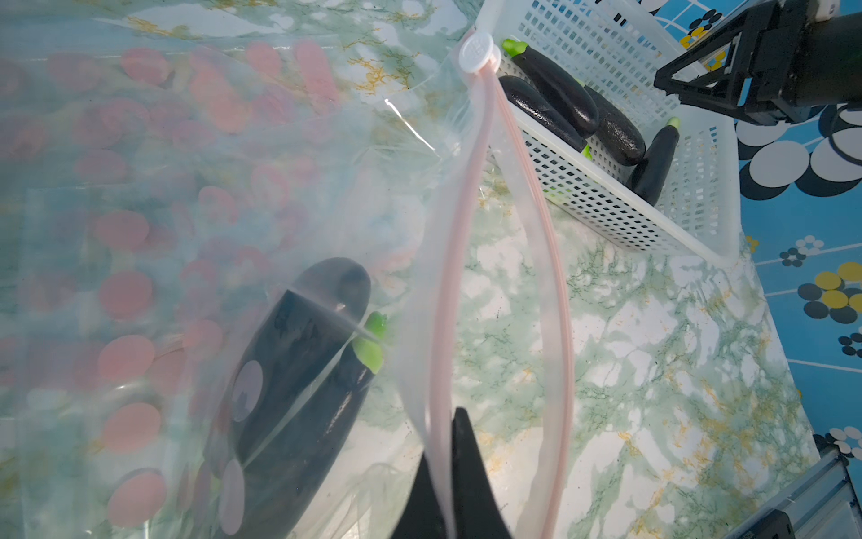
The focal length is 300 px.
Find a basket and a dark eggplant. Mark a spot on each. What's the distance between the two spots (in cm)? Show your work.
Basket: pixel (606, 40), depth ≈ 41.5 cm
Dark eggplant: pixel (567, 96), depth ≈ 38.0 cm
Gap across the image ≈ 11.2 cm
Depth gap = 41.5 - 38.0 = 3.5 cm
Total distance = sqrt(gap across the image^2 + depth gap^2) = sqrt(11.2^2 + 3.5^2) = 11.7 cm
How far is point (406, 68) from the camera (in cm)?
34.5
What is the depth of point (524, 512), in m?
0.28
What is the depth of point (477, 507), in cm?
6.1
